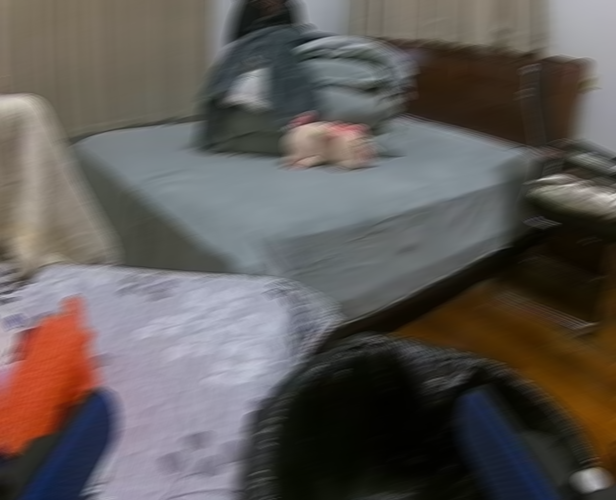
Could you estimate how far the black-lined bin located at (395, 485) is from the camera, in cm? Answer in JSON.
{"answer_cm": 44}
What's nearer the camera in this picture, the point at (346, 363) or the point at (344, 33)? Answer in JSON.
{"answer": "point at (346, 363)"}
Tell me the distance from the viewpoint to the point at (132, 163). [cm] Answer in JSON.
{"answer_cm": 147}
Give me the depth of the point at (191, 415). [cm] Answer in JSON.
{"answer_cm": 38}
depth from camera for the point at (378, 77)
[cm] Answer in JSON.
{"answer_cm": 147}
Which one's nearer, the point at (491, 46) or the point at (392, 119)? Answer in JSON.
{"answer": "point at (392, 119)"}
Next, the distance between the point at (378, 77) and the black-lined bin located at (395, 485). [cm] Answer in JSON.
{"answer_cm": 140}
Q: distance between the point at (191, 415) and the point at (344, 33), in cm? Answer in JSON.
{"answer_cm": 322}
